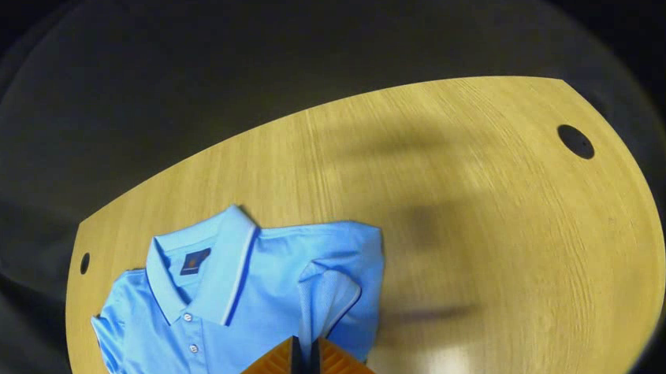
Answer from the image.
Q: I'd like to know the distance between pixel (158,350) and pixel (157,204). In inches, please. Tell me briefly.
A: The segment joining pixel (158,350) and pixel (157,204) has a length of 8.8 inches.
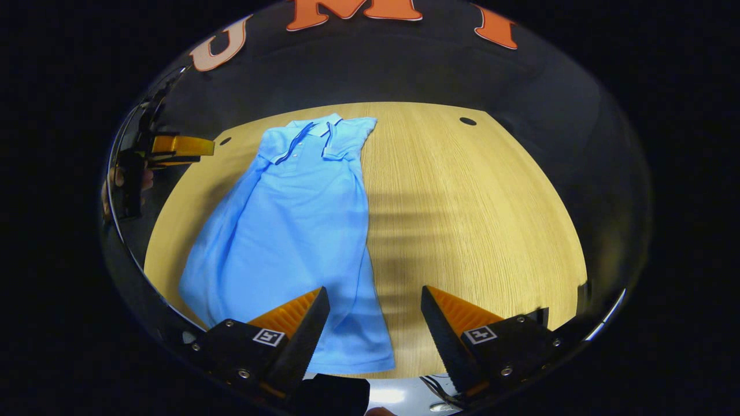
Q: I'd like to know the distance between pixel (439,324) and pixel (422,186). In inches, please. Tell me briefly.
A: The segment joining pixel (439,324) and pixel (422,186) has a length of 9.2 inches.
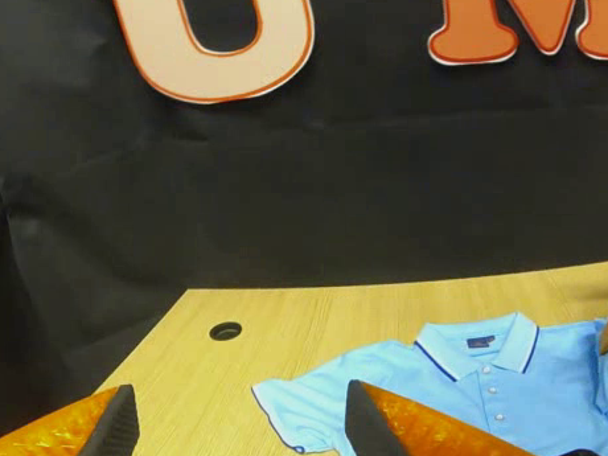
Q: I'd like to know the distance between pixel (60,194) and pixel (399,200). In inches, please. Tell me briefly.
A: The segment joining pixel (60,194) and pixel (399,200) has a length of 23.0 inches.
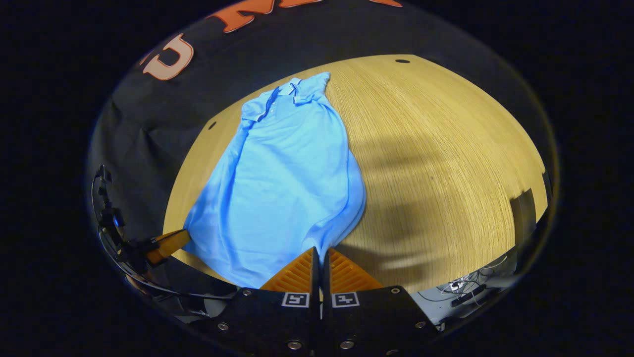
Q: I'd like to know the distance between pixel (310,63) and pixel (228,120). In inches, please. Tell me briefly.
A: The segment joining pixel (310,63) and pixel (228,120) has a length of 15.7 inches.
